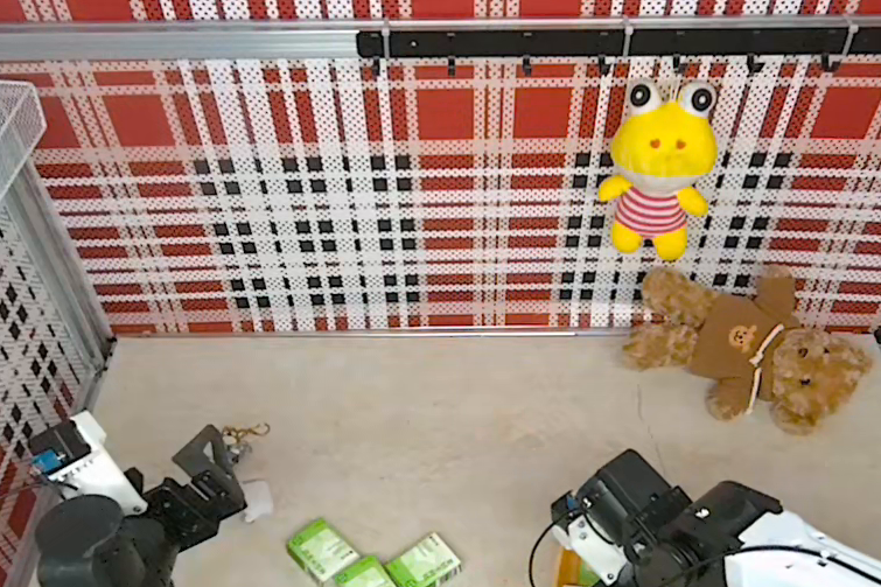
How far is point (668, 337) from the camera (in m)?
1.141
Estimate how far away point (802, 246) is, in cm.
117.4
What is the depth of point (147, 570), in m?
0.643
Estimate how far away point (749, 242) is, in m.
1.174
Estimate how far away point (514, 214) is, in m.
1.138
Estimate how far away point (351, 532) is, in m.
1.034
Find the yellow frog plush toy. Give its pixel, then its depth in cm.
(654, 196), 99.9 cm
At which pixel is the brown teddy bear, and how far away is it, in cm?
(754, 351), 111.4 cm
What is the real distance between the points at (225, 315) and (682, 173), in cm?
68.6
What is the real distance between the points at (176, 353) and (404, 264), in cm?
36.7
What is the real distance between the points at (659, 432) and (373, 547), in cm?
41.3
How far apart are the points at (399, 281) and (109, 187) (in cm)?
39.9
